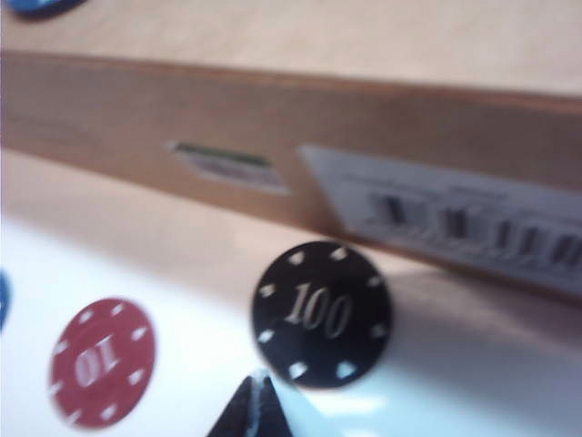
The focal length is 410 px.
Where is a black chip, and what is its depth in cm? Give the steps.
Pixel: (322, 309)
Edge pixels: (321, 241), (321, 387)
Apparent size = 387 − 241 = 146 px
True size ≈ 3.7 cm
Depth = focal length × true size / apparent size = 410 × 3.7 / 146 = 10.4 cm
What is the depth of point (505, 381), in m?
0.090
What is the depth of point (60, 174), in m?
0.167
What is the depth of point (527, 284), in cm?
9.0
